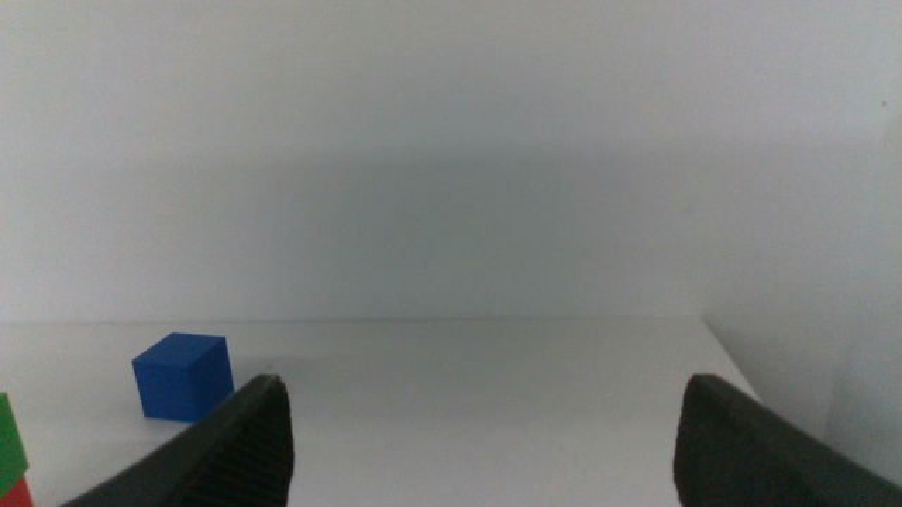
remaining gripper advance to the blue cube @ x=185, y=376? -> Looking down the gripper's axis, the fingertips are behind the blue cube @ x=185, y=376 by 12.5 inches.
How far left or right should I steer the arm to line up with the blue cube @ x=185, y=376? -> The lateral offset of the blue cube @ x=185, y=376 from the gripper fingertips is 8.1 inches left.
